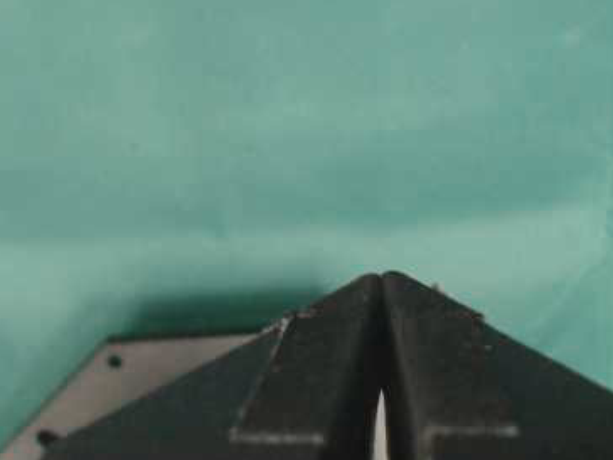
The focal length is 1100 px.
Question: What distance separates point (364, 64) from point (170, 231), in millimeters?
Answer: 82 millimeters

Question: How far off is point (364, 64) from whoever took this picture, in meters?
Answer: 0.336 meters

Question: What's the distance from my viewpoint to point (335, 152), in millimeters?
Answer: 345 millimeters

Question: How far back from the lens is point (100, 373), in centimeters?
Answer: 36.0 centimeters

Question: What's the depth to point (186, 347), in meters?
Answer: 0.355 meters

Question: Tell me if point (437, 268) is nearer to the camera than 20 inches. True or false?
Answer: true

